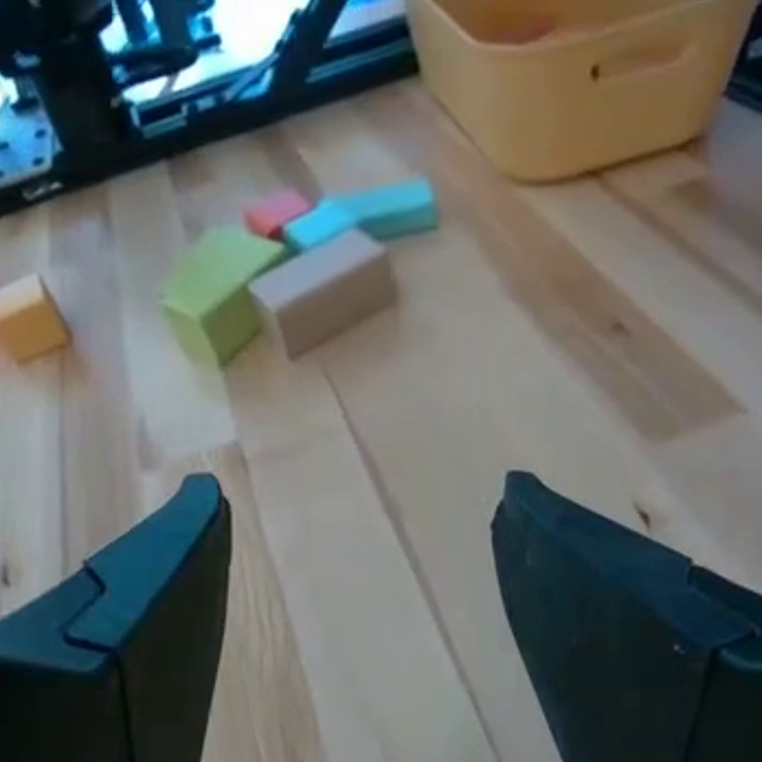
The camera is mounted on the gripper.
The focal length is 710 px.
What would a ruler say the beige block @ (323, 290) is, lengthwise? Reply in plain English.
I'd put the beige block @ (323, 290) at 65mm.
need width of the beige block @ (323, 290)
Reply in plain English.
That'd be about 38mm.
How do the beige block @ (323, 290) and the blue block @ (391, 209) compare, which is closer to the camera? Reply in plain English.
The nearer one is the beige block.
